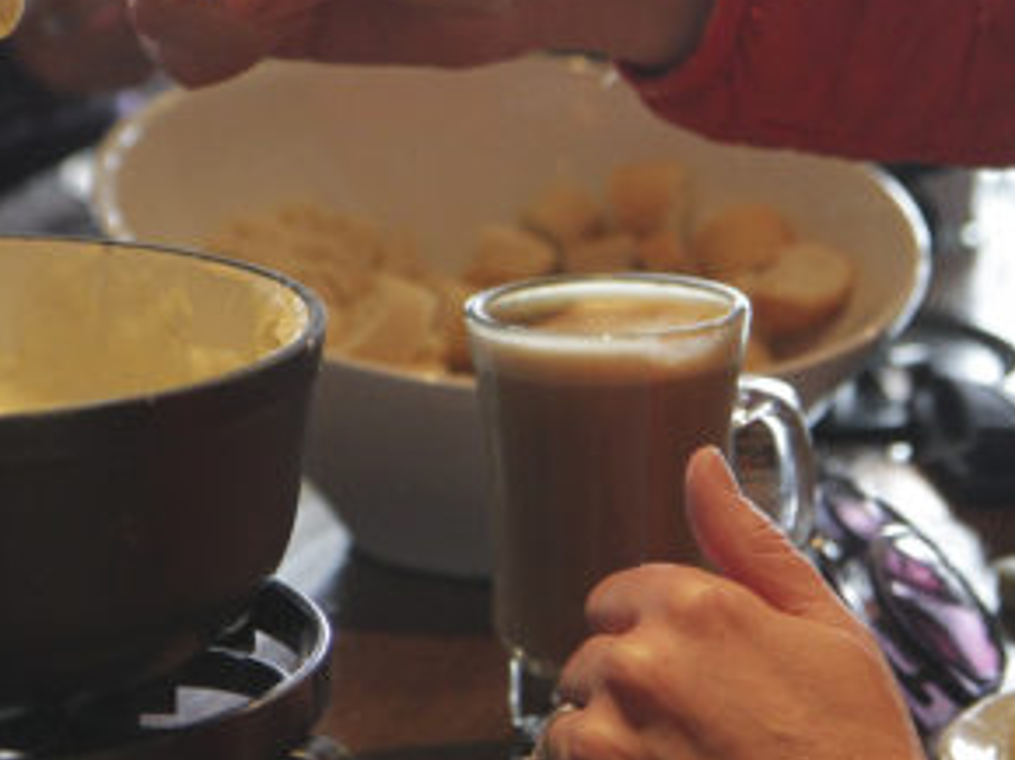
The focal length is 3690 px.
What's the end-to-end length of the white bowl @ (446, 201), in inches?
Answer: 10.9 in.
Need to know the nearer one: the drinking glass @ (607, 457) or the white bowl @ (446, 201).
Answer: The drinking glass.
